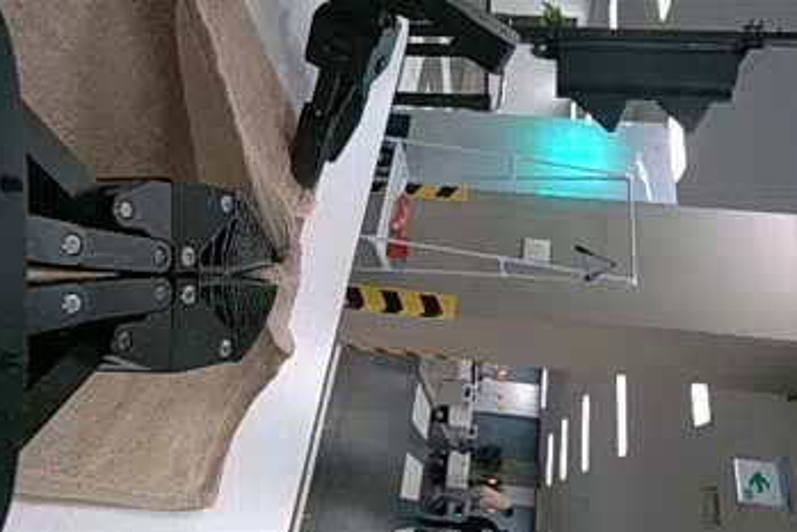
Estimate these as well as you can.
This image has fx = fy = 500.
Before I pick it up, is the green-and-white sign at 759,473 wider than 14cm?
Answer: yes
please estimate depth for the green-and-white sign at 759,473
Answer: 2728mm
